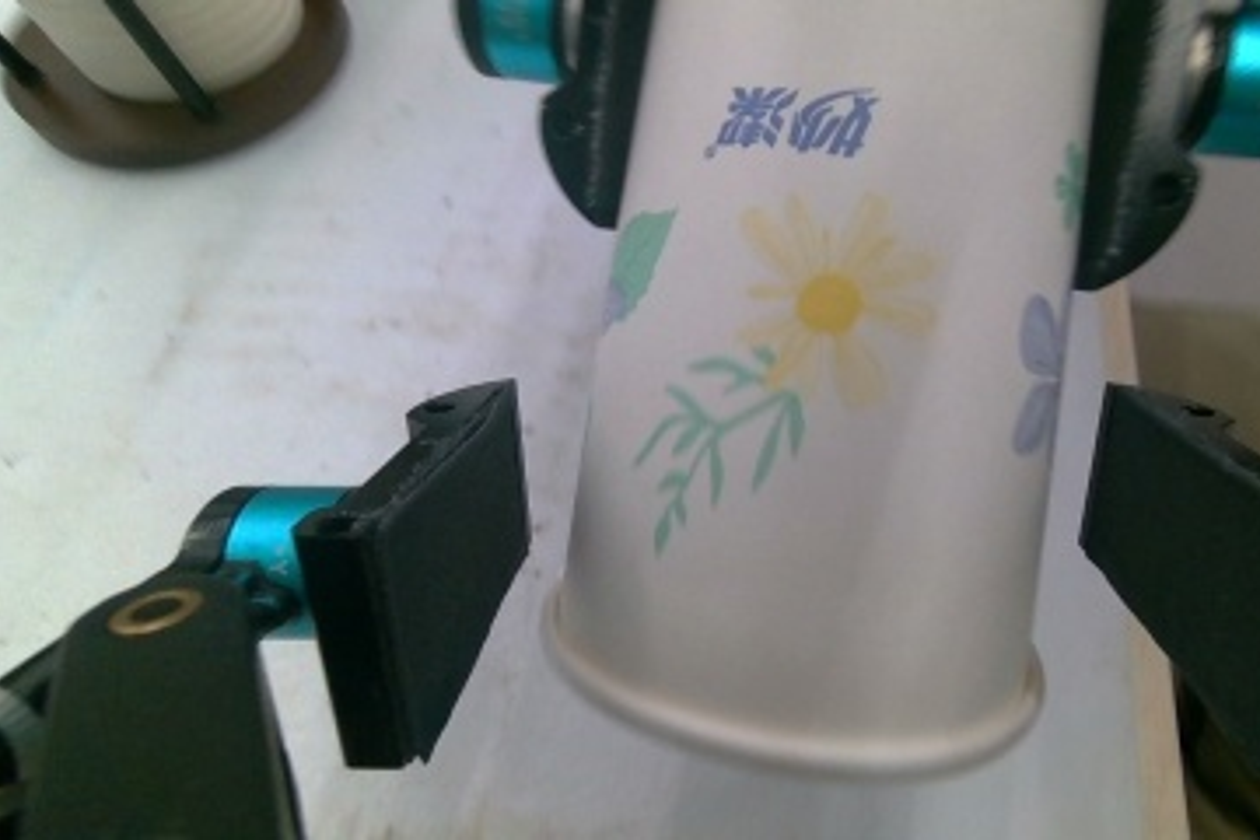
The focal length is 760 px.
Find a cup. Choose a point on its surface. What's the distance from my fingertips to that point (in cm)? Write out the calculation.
Where the fingertips would meet: pixel (803, 470), depth ≈ 11.4 cm
Cup: pixel (785, 617), depth ≈ 8.2 cm
Forward = object depth − fingertip depth = 8.2 − 11.4 = -3.2 cm
Right of the fingertips ≈ -0.4 cm
Down from the fingertips ≈ 1.4 cm
Straight-line distance = √(forward² + right² + down²) = √((-3.2)² + (-0.4)² + 1.4²) = 3.5 cm
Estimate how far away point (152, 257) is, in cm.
22.8
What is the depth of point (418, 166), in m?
0.243
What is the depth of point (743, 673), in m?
0.083
